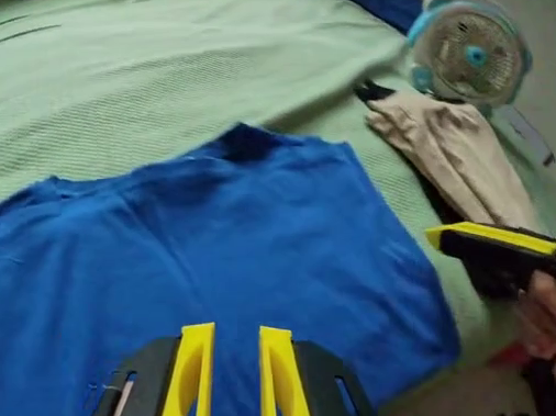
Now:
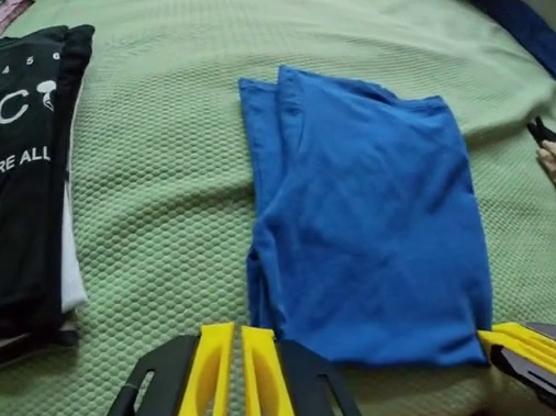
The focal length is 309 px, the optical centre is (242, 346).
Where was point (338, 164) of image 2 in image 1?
[84, 222]
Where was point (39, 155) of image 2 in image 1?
out of view
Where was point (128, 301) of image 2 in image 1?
out of view
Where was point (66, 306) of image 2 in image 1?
out of view
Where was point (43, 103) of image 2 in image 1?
out of view
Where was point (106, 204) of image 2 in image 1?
out of view
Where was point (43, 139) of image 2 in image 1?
out of view
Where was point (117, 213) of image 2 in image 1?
out of view
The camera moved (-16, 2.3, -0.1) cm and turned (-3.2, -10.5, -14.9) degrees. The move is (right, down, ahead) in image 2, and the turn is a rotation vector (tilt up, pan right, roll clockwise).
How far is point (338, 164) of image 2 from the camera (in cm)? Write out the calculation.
In image 1: (84, 222)
Lens distortion: too large to triangulate
Depth: about 26.9 cm
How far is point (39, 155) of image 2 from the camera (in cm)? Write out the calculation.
In image 1: out of view, so can't triangulate
Depth: about 19.7 cm
